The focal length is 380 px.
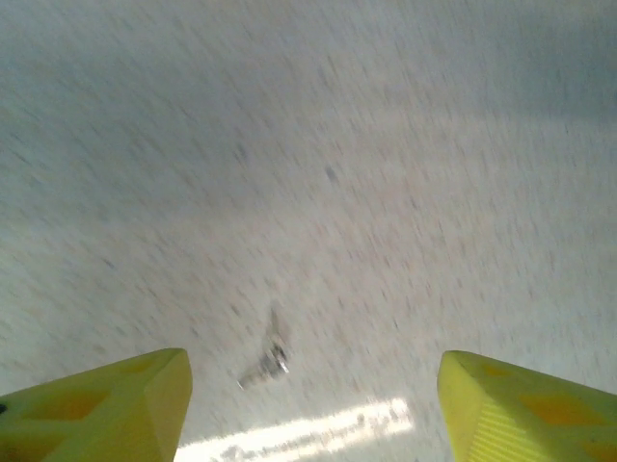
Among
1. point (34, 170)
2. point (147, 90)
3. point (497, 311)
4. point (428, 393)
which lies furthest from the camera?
point (497, 311)

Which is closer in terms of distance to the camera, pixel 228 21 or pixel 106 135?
pixel 106 135

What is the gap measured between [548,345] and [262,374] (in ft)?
0.822

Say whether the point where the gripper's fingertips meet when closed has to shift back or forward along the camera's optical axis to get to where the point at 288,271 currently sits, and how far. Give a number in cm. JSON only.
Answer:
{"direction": "forward", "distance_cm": 16.1}

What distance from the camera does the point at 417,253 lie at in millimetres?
288

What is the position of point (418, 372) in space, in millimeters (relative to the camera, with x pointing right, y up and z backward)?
(82, -106, -278)

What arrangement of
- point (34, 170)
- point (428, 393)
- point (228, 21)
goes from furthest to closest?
1. point (428, 393)
2. point (228, 21)
3. point (34, 170)

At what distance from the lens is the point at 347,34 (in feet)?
0.947

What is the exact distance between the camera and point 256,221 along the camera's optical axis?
0.250 m

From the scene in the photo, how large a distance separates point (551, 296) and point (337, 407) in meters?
0.218

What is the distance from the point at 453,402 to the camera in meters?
0.084

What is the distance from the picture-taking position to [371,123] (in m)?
0.287

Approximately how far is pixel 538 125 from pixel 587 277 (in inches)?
5.87

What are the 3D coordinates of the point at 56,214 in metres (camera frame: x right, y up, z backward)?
(-0.145, 0.009, -0.214)

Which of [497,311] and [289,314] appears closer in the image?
[289,314]

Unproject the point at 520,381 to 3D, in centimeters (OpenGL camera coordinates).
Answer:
(4.1, -2.9, -7.2)

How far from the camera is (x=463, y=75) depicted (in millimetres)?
322

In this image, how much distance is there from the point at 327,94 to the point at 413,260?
0.140 meters

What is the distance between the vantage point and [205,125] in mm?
246

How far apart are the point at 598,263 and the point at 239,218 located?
1.115 feet

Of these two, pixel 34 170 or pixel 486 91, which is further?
pixel 486 91

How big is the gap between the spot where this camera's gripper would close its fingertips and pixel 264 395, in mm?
166

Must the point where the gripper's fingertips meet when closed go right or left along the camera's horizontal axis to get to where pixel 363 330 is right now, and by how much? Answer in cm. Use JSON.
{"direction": "right", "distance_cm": 3.8}

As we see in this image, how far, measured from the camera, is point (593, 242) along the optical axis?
13.91 inches

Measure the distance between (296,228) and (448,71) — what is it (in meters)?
0.194

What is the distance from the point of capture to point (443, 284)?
0.962 ft

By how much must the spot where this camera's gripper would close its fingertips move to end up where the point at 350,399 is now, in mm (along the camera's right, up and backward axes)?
(28, -83, -165)
